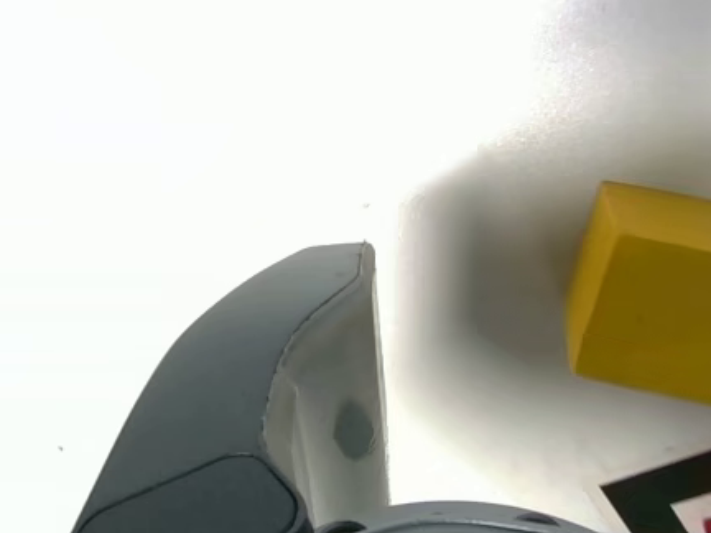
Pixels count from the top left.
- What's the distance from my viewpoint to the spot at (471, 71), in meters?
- The spot at (471, 71) sits about 0.177 meters away.
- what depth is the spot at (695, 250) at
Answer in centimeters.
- Roughly 14.3 centimeters.
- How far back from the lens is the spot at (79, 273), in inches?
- Around 9.5 inches.
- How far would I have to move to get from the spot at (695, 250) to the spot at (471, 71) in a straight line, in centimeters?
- Straight line: 7.5 centimeters.
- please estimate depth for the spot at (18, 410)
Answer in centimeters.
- 28.2 centimeters or so.
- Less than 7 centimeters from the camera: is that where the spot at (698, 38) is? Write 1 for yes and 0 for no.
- 0
